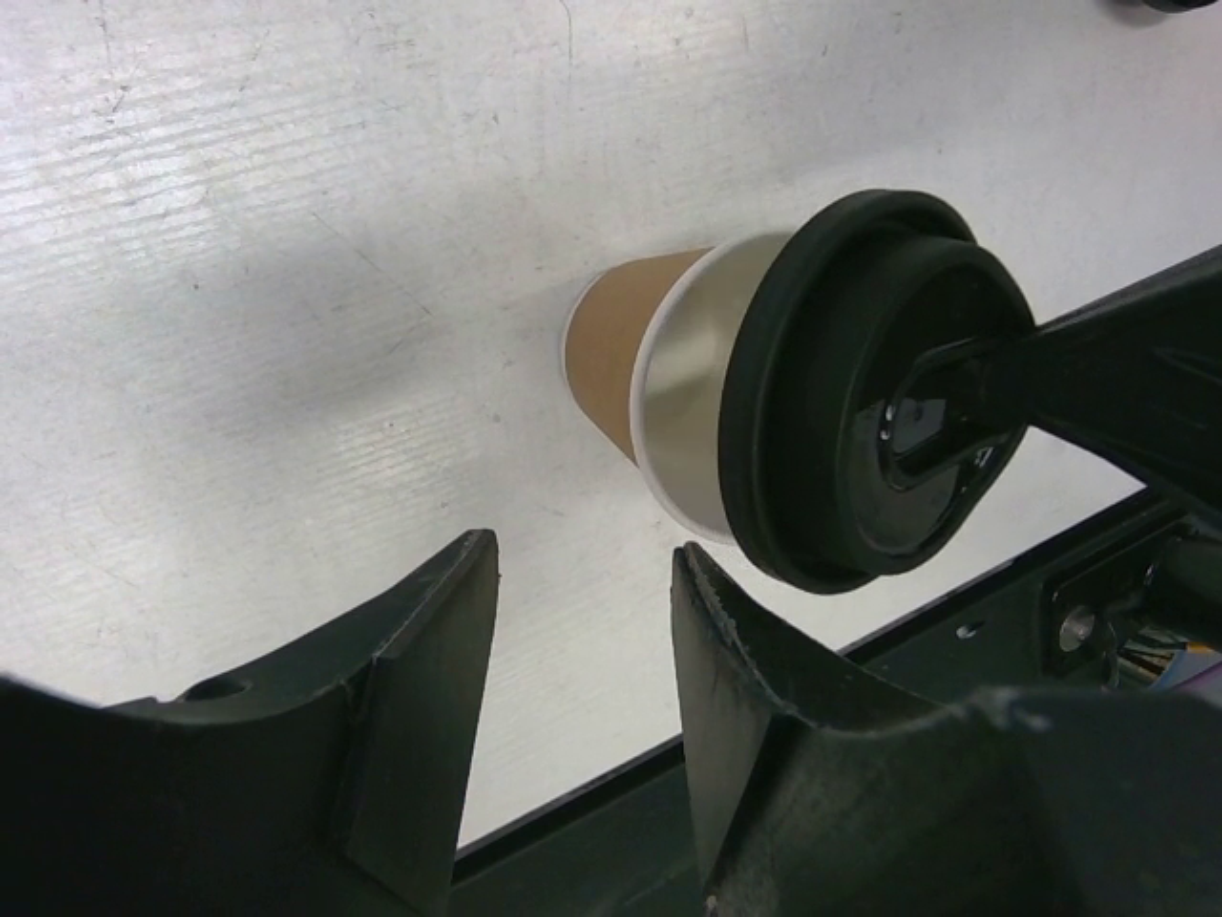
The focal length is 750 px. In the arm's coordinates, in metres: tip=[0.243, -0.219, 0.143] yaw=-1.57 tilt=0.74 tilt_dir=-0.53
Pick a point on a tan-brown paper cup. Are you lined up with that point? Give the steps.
Tan-brown paper cup: at (652, 329)
Spot straight below the gripper: (440, 427)
Gap right in the picture ≈ 0.033 m
Gap up in the picture ≈ 0.041 m
Picture right, in the arm's axes = (cos(yaw), sin(yaw)) = (cos(-1.57), sin(-1.57)) = (0.001, -1.000)
Picture up, in the arm's axes = (-sin(yaw), cos(yaw)) = (1.000, 0.001)
Move = gap right × picture right + gap up × picture up = 0.033 × (0.001, -1.000) + 0.041 × (1.000, 0.001) = (0.041, -0.033) m
New position = tip + move = (0.243, -0.219) + (0.041, -0.033) = (0.284, -0.252) m
Distance to move = √(0.041² + (-0.033)²) = 0.053 m
Lined up (within 0.02 m)? 0.053 ≥ 0.02, so no
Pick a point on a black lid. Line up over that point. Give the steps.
Black lid: at (854, 463)
Spot straight below the gripper: (440, 427)
Gap right in the picture ≈ 0.048 m
Gap up in the picture ≈ 0.019 m, ignoring height (the point only appears below the landing spot because of the viewpoint)
Picture right, in the arm's axes = (cos(yaw), sin(yaw)) = (cos(-1.57), sin(-1.57)) = (0.001, -1.000)
Picture up, in the arm's axes = (-sin(yaw), cos(yaw)) = (1.000, 0.001)
Move = gap right × picture right + gap up × picture up = 0.048 × (0.001, -1.000) + 0.019 × (1.000, 0.001) = (0.019, -0.048) m
New position = tip + move = (0.243, -0.219) + (0.019, -0.048) = (0.262, -0.267) m
Distance to move = √(0.019² + (-0.048)²) = 0.052 m
Lined up to begin with (within 0.02 m)? 0.052 ≥ 0.02, so no
